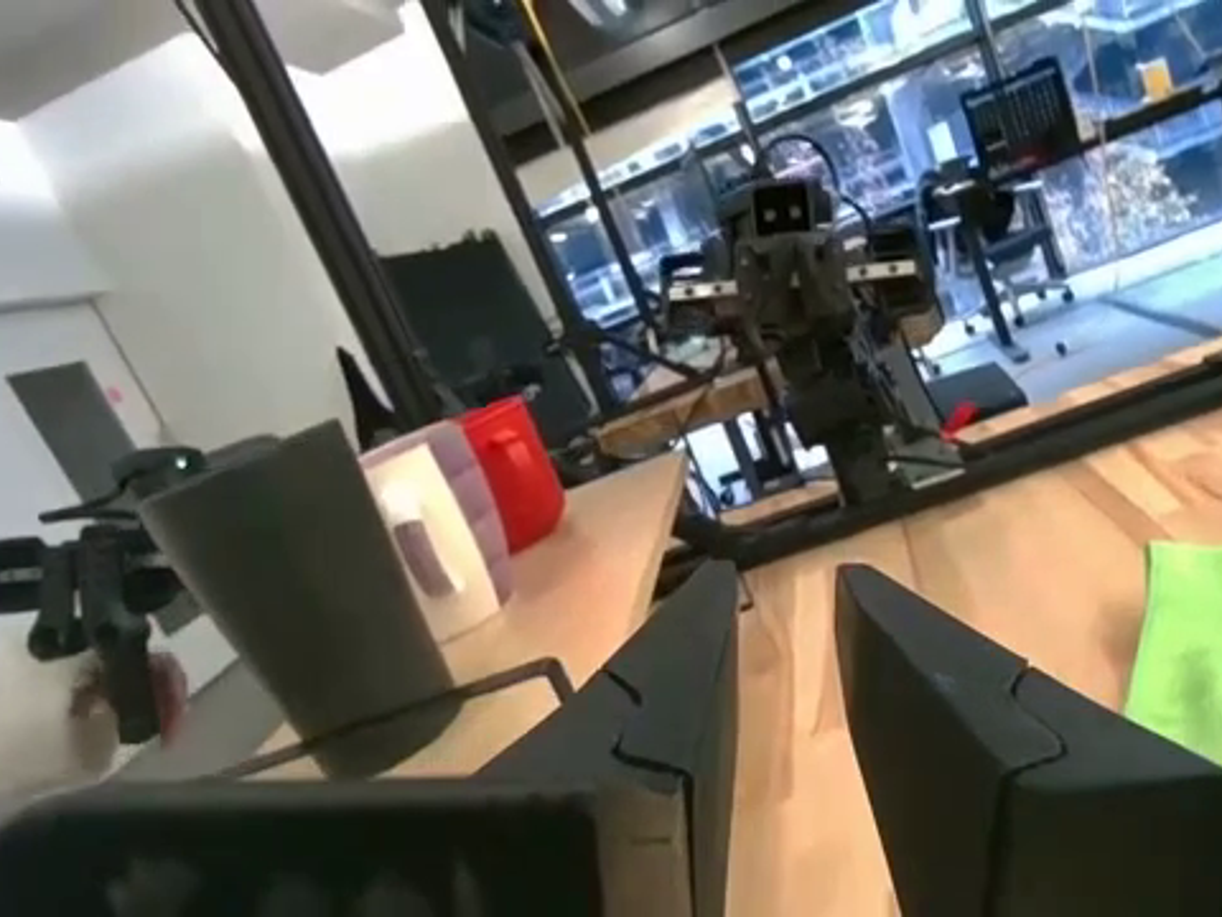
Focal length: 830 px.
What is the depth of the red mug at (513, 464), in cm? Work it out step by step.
Physical size ≈ 9.3 cm
Edges: (490, 406), (543, 536)
Size in the image = √((543 − 490)² + (536 − 406)²) = 140 px
Distance from the camera = focal length × physical size ÷ size in the image = 830 × 9.3 ÷ 140 = 55.1 cm
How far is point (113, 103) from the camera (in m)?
4.019
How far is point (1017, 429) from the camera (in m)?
0.788
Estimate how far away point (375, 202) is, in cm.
427.6
